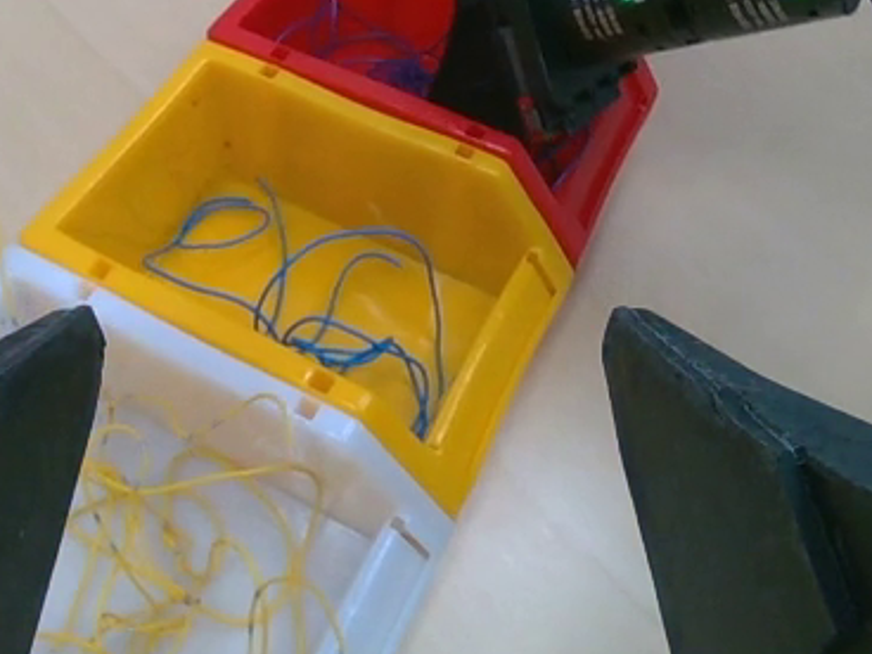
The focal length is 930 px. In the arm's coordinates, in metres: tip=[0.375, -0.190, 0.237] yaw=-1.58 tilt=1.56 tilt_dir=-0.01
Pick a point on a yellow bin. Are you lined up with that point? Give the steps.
Yellow bin: at (235, 126)
Where the gripper would land if lowered straight down: (350, 627)
Offset right in the image ≈ -0.054 m
Offset up in the image ≈ 0.208 m
Image right, in the arm's axes = (cos(yaw), sin(yaw)) = (cos(-1.58), sin(-1.58)) = (-0.009, -1.000)
Image up, in the arm's axes = (-sin(yaw), cos(yaw)) = (1.000, -0.009)
Move = offset right × image right + offset up × image up = -0.054 × (-0.009, -1.000) + 0.208 × (1.000, -0.009) = (0.208, 0.052) m
Goal = tip + move = (0.375, -0.190) + (0.208, 0.052) = (0.583, -0.138) m
Distance to move = √(0.208² + 0.052²) = 0.214 m
Lined up (within 0.02 m)? 0.214 ≥ 0.02, so no
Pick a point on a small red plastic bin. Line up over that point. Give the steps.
Small red plastic bin: at (351, 8)
Where the gripper would land if lowered straight down: (350, 627)
Offset right in the image ≈ -0.005 m
Offset up in the image ≈ 0.308 m
Image right, in the arm's axes = (cos(yaw), sin(yaw)) = (cos(-1.58), sin(-1.58)) = (-0.009, -1.000)
Image up, in the arm's axes = (-sin(yaw), cos(yaw)) = (1.000, -0.009)
Move = offset right × image right + offset up × image up = -0.005 × (-0.009, -1.000) + 0.308 × (1.000, -0.009) = (0.308, 0.002) m
Goal = tip + move = (0.375, -0.190) + (0.308, 0.002) = (0.683, -0.188) m
Distance to move = √(0.308² + 0.002²) = 0.308 m
Already lined up (within 0.02 m)? 0.308 ≥ 0.02, so no
